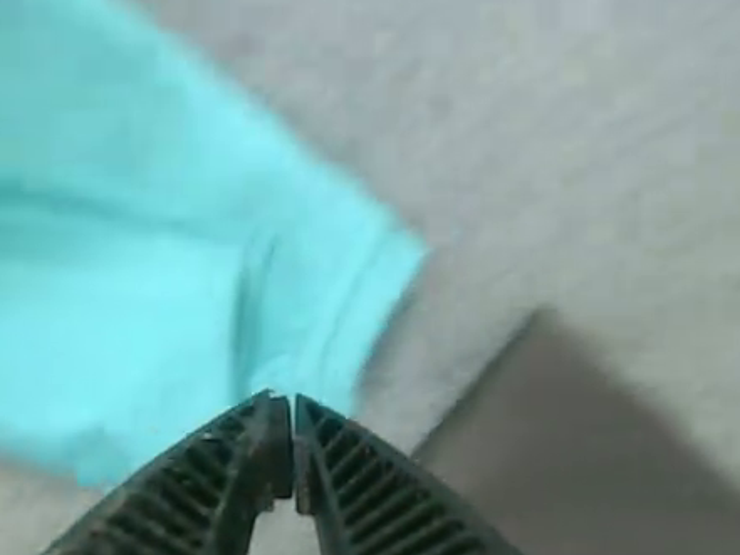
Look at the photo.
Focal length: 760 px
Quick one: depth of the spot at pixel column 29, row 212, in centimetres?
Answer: 22.2 centimetres
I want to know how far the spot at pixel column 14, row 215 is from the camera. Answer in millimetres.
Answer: 221 millimetres
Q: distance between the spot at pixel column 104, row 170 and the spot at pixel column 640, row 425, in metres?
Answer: 0.195 metres
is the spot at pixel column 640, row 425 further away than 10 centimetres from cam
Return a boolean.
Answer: true
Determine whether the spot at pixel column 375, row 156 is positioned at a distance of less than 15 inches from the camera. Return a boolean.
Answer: true
